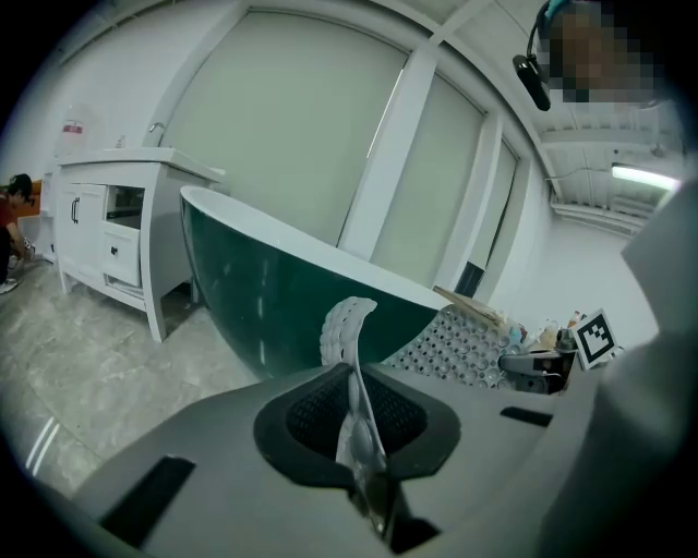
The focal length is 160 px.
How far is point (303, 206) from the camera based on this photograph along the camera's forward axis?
1.022 m

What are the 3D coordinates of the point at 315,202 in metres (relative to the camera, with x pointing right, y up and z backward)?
(-0.214, 0.529, -1.032)

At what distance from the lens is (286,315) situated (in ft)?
1.133

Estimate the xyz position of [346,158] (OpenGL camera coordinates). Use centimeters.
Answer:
(-1.0, 83.5, -97.1)

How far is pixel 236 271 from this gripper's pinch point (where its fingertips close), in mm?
295

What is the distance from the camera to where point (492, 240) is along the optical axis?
1.590 meters

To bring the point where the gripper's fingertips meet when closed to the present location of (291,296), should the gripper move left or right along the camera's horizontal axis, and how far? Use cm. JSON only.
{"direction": "left", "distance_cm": 12.3}

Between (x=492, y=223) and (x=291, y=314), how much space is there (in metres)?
2.279

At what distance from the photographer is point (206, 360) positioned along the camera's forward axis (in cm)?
54.6

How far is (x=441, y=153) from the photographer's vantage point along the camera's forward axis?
109.7 centimetres

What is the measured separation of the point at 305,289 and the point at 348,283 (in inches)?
3.55

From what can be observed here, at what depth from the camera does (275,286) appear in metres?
0.310

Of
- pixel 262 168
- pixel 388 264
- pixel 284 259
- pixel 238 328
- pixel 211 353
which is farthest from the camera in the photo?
pixel 388 264

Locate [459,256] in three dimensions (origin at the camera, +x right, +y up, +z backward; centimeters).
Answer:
(99.4, 21.6, -129.3)

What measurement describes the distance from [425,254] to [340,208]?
854 millimetres

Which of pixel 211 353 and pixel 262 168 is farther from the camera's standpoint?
pixel 262 168

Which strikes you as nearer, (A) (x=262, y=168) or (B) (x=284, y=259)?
(B) (x=284, y=259)

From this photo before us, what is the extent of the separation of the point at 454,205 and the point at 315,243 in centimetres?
132.0

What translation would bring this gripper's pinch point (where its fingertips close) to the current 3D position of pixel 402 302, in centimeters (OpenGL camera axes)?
(13.7, -0.3, -30.7)

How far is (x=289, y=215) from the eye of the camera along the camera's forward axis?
101.9 centimetres

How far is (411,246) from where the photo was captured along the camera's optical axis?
1.333m

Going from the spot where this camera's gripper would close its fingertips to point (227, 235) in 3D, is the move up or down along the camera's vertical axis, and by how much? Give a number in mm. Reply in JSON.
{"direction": "up", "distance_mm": 134}

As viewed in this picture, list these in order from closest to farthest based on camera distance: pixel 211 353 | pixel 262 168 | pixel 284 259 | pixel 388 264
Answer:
pixel 284 259, pixel 211 353, pixel 262 168, pixel 388 264

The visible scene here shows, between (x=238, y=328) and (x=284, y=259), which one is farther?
(x=238, y=328)

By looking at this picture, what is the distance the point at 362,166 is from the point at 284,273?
108.6cm

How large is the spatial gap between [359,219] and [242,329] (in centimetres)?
88.7

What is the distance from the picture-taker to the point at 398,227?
4.095 ft
